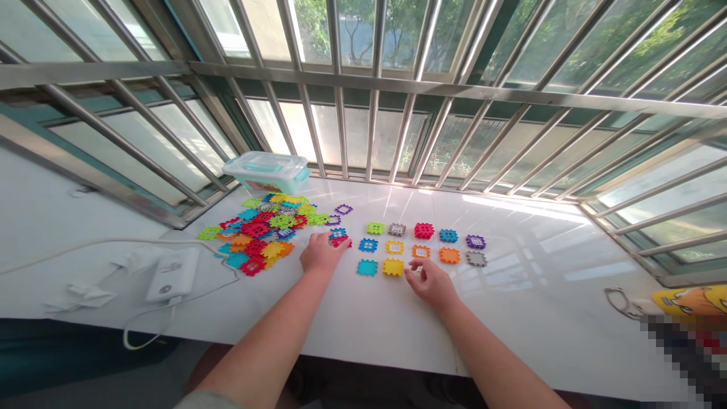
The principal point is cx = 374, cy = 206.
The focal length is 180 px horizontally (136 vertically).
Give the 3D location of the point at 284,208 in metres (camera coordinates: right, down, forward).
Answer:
(-0.303, 0.007, 0.592)

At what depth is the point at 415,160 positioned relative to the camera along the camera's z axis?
714 mm

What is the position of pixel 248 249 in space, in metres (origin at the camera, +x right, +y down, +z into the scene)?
(-0.347, 0.151, 0.483)

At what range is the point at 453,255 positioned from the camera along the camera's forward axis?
1.648 feet

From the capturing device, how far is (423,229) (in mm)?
540

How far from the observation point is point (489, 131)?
0.636 metres

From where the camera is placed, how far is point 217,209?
606 millimetres

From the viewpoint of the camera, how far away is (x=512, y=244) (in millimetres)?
1113

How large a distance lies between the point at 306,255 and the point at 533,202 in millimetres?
967

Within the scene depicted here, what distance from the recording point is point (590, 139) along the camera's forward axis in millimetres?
707

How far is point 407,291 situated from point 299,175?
57.9 cm

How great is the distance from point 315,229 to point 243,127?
59.2cm

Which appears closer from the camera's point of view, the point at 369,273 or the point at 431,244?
the point at 369,273

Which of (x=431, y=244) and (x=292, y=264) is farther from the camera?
(x=431, y=244)

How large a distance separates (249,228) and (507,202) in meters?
1.010

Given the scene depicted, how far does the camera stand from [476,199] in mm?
783

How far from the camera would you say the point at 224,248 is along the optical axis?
491mm

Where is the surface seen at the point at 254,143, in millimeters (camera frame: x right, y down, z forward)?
(-508, -356, 743)

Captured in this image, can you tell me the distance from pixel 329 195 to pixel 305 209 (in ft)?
0.634

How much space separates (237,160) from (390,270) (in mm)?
711
